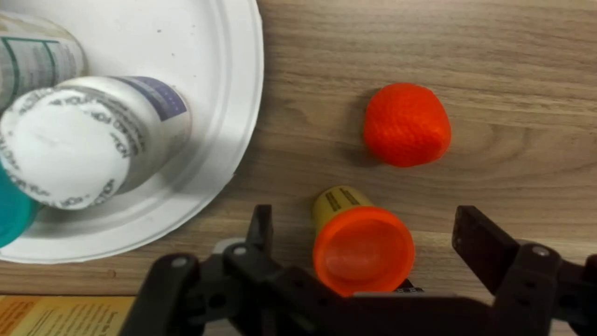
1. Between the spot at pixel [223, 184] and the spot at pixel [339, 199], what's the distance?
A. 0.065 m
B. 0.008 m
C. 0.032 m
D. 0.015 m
A
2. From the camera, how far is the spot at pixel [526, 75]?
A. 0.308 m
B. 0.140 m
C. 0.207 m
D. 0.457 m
C
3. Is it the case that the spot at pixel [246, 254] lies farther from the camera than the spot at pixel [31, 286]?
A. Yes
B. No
B
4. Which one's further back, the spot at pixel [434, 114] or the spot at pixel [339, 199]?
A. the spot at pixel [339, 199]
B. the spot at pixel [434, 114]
A
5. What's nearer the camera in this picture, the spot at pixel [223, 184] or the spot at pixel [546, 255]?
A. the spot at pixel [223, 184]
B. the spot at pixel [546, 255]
B
